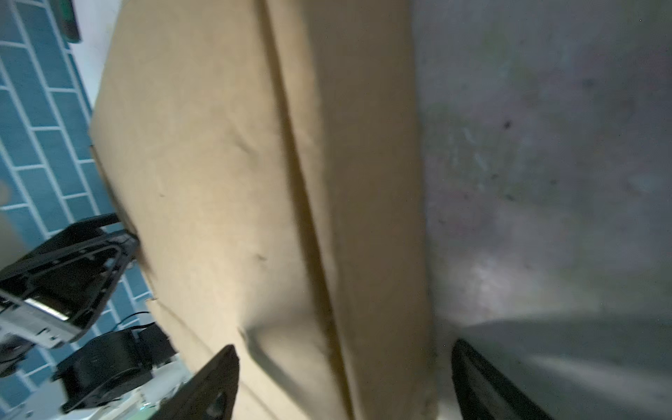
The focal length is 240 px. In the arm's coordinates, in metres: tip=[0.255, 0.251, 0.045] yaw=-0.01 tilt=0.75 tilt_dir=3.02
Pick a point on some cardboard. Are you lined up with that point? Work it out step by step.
Cardboard: at (255, 137)
Going straight down, the gripper lands at: (339, 355)
Gap right in the image ≈ -0.009 m
Gap up in the image ≈ 0.078 m
Image right, in the arm's axes = (cos(yaw), sin(yaw)) = (cos(-0.01), sin(-0.01)) = (1.000, -0.010)
Image up, in the arm's axes = (-sin(yaw), cos(yaw)) = (0.010, 1.000)
Move = gap right * image right + gap up * image up = -0.009 * (1.000, -0.010) + 0.078 * (0.010, 1.000) = (-0.008, 0.078) m
Target = tip + move = (0.255, 0.251) + (-0.008, 0.078) = (0.247, 0.329) m
Distance to move = sqrt((-0.008)^2 + 0.078^2) = 0.078 m
Lined up (within 0.02 m)? 0.078 >= 0.02, so no
